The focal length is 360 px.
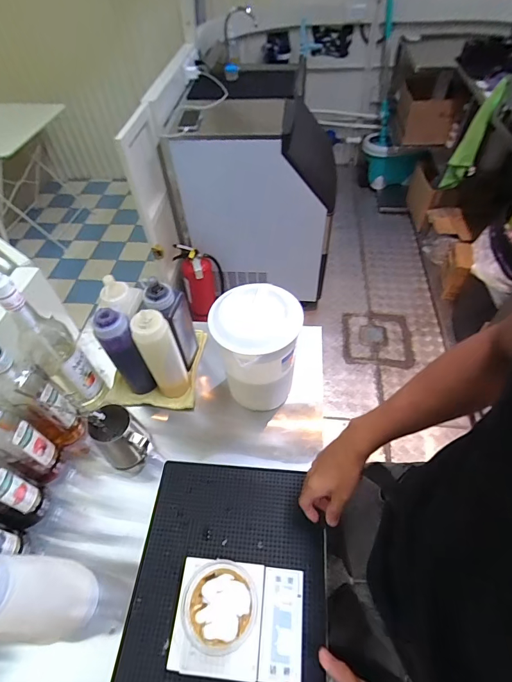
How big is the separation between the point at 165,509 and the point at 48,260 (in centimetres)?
214.7

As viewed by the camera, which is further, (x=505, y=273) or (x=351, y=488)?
(x=505, y=273)

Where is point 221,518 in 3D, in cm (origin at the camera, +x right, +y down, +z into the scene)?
(-6.1, 31.3, 63.5)

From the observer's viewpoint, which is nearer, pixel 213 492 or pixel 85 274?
pixel 213 492

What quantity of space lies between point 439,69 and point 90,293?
83.65 inches

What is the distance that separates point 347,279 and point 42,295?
1620 millimetres

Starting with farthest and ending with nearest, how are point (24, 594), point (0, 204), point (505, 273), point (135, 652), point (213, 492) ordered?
point (0, 204)
point (505, 273)
point (213, 492)
point (135, 652)
point (24, 594)

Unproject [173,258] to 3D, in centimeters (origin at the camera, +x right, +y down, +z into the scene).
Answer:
(-36.7, -36.7, 160.5)

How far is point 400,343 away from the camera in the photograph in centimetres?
178.1

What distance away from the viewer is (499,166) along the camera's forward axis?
1.713m

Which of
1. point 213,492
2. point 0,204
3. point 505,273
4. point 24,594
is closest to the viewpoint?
point 24,594

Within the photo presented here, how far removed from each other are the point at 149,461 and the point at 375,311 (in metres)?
1.469

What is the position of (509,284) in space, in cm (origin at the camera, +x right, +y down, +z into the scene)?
(90.6, -20.1, 129.0)

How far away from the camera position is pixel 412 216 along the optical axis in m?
2.143

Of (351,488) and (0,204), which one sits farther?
(0,204)

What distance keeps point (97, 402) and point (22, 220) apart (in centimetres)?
204.0

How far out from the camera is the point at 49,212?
8.138 feet

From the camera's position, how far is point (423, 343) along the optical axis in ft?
5.807

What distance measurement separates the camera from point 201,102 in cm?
139.8

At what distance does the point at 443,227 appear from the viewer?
6.002 ft

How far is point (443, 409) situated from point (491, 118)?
1.551 meters

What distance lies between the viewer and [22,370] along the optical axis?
2.006 feet

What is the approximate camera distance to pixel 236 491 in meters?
0.656
